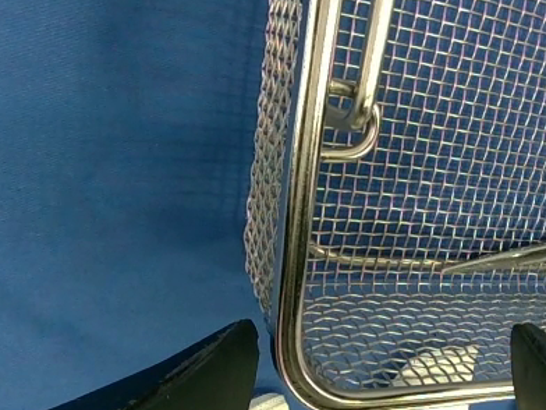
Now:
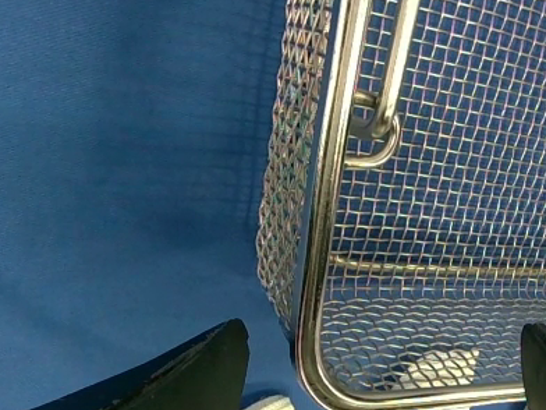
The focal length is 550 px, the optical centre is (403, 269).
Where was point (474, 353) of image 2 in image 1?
[468, 349]
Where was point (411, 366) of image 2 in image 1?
[403, 363]
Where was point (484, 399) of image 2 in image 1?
[478, 396]
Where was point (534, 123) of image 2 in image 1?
[531, 113]
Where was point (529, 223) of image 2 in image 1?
[528, 216]
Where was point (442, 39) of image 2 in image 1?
[433, 27]
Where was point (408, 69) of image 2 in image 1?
[397, 58]
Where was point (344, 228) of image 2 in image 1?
[335, 222]
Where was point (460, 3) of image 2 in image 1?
out of view
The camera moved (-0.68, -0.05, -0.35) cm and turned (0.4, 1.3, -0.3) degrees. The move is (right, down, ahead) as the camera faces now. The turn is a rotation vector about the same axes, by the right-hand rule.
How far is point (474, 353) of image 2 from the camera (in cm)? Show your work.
In image 1: (468, 349)
Lens distortion: small
Corrected for the turn = (468, 349) rotated by (-0.4, -1.3, 0.3) degrees = (455, 353)
Disparity in x = 455 - 474 = -19 px
Pixels from centre = 455 - 403 = 52 px
Depth = (focal length * move right - pixels from centre * move ahead) / disparity = (550 * (-0.68) - 52 * (-0.35)) / (-19) = (-374 - (-18.2)) / (-19) = -355.8 / (-19) = 18.7 cm
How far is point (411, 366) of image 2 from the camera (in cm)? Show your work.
In image 1: (403, 363)
Lens distortion: small
Corrected for the turn = (403, 363) rotated by (-0.4, -1.3, 0.3) degrees = (390, 367)
Disparity in x = 390 - 411 = -21 px
Pixels from centre = 390 - 403 = -13 px
Depth = (focal length * move right - pixels from centre * move ahead) / disparity = (550 * (-0.68) - (-13) * (-0.35)) / (-21) = (-374 - 4.55) / (-21) = -378.55 / (-21) = 18.0 cm
